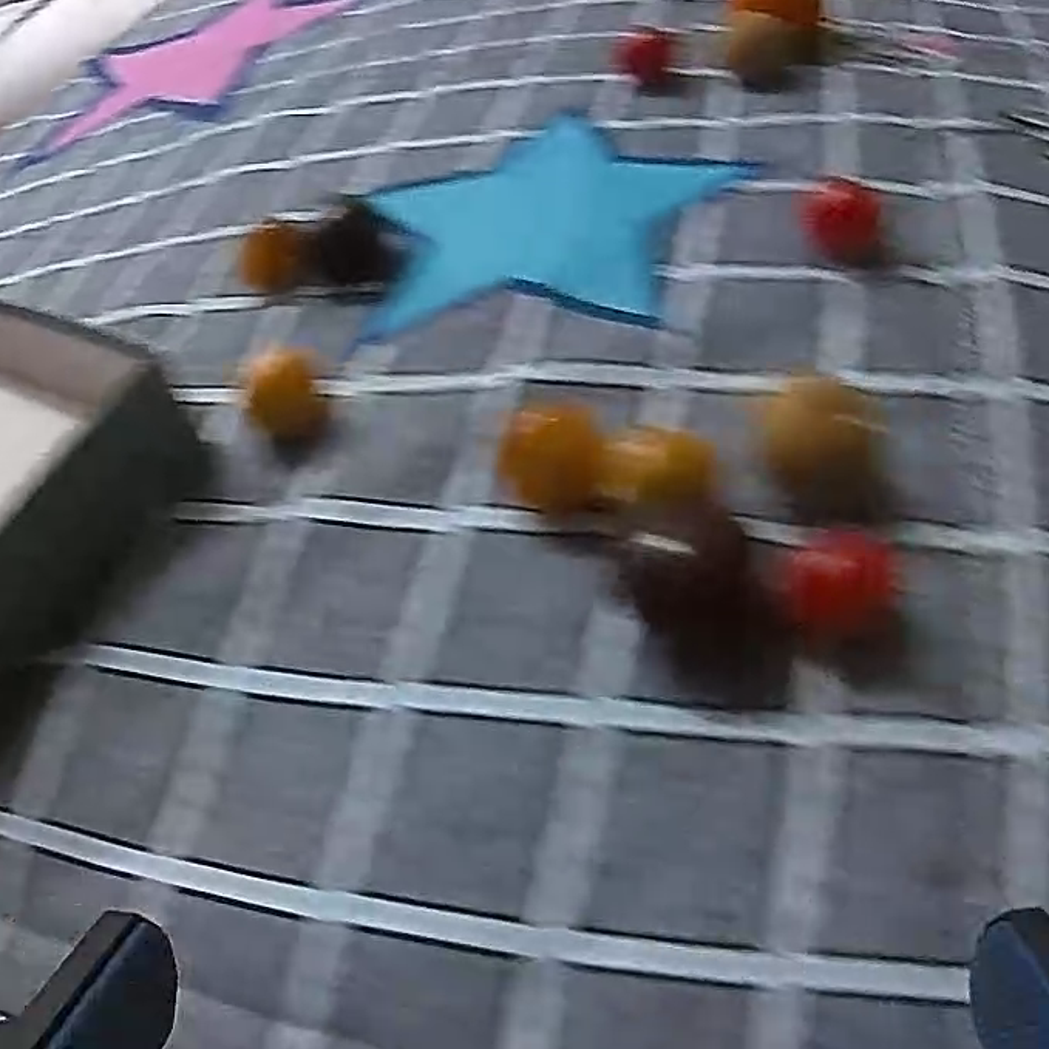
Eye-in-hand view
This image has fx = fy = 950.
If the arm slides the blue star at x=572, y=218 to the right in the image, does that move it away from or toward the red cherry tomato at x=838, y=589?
Toward

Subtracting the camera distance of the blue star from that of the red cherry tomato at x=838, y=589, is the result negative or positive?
Negative

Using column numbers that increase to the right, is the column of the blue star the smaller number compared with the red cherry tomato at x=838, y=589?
Yes

